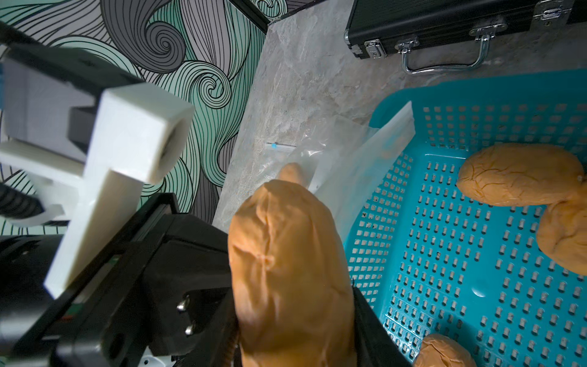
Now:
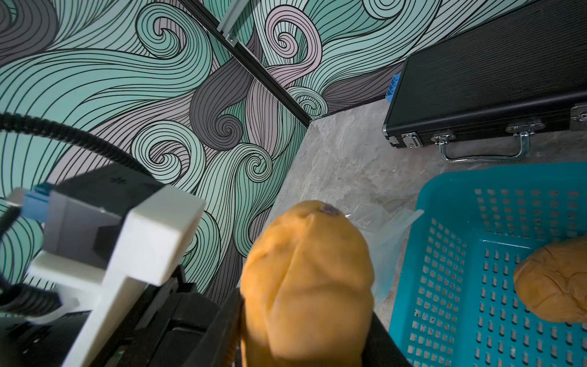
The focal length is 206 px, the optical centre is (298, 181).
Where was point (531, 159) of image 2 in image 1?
[486, 67]
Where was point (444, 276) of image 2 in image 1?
[388, 190]
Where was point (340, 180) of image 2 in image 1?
[303, 101]
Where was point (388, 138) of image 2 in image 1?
[351, 47]
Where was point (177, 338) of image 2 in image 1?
on the gripper
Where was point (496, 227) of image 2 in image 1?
[440, 142]
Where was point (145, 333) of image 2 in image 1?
on the gripper
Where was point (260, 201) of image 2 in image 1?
[224, 129]
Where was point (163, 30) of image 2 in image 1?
out of view
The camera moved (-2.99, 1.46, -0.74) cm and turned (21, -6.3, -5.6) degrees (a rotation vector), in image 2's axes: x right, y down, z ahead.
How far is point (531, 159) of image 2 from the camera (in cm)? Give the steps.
Same point in image 1: (486, 67)
Lens distortion: small, but non-square pixels can throw off triangulation
Depth ≈ 28.5 cm
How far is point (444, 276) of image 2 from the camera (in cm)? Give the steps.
Same point in image 1: (388, 190)
Lens distortion: small, but non-square pixels can throw off triangulation
Depth ≈ 25.0 cm
